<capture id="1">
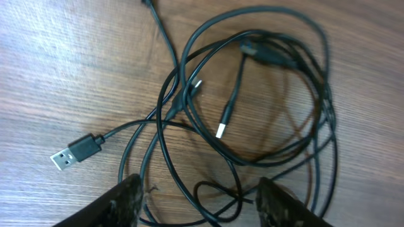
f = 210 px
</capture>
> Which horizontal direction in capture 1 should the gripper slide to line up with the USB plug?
left
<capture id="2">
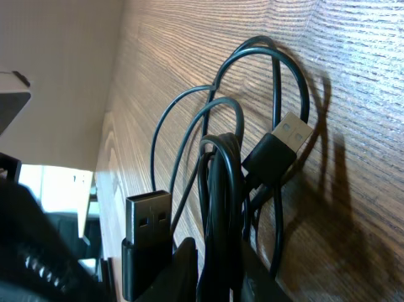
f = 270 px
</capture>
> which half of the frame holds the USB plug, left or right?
right
